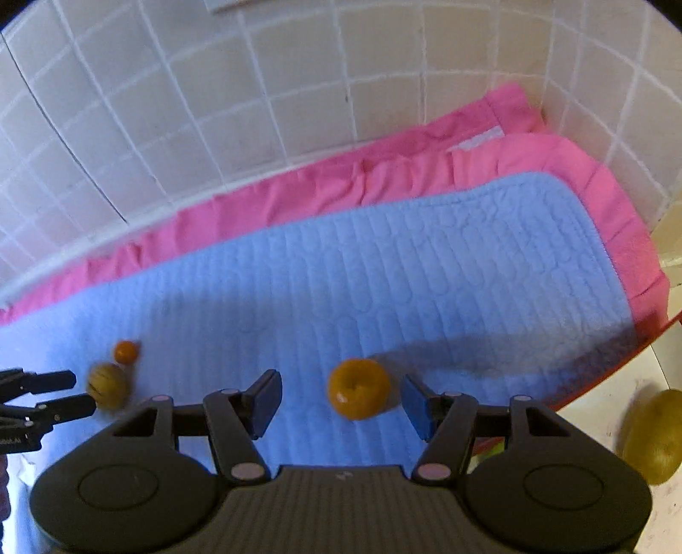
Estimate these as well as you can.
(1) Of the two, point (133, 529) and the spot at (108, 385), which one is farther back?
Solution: The spot at (108, 385)
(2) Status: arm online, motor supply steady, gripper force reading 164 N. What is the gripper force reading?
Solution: The gripper force reading is 164 N.
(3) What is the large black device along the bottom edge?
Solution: Gripper
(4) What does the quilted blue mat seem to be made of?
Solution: Fabric
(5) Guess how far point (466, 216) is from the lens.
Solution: 268mm
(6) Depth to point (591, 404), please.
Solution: 169mm
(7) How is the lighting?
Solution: Somewhat dim, with soft shadows
